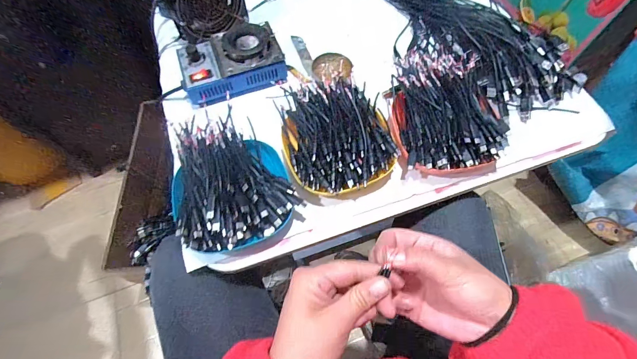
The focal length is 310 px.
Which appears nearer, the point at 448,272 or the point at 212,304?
the point at 448,272

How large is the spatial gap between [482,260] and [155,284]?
1.386 ft

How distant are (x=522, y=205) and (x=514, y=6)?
559 mm

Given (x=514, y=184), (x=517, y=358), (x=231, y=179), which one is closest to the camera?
(x=517, y=358)

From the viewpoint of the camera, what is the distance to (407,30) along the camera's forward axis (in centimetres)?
52.8

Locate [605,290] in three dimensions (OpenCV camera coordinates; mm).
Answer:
(445, 172, 487)

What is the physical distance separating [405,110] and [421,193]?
0.112 m

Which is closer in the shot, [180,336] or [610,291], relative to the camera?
[180,336]

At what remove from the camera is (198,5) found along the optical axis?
19.20 inches

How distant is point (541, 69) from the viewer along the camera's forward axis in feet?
1.449

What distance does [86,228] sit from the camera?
0.972m

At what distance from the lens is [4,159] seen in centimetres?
86.7

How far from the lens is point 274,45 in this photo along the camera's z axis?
1.539ft

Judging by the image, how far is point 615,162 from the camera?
2.337 ft

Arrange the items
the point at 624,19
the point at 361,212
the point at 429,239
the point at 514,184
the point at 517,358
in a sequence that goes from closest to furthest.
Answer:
the point at 517,358
the point at 429,239
the point at 361,212
the point at 624,19
the point at 514,184

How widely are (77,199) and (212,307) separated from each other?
86.7cm

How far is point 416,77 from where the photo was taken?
42.1cm

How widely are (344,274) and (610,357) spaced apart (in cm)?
21.3

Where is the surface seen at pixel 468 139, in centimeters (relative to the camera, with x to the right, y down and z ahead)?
(17.1, -4.6, 35.8)

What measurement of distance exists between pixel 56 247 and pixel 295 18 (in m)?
0.940

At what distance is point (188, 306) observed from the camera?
1.236 feet

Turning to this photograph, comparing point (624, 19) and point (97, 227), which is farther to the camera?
point (97, 227)

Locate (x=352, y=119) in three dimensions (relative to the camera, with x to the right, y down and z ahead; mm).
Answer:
(43, -77, 400)
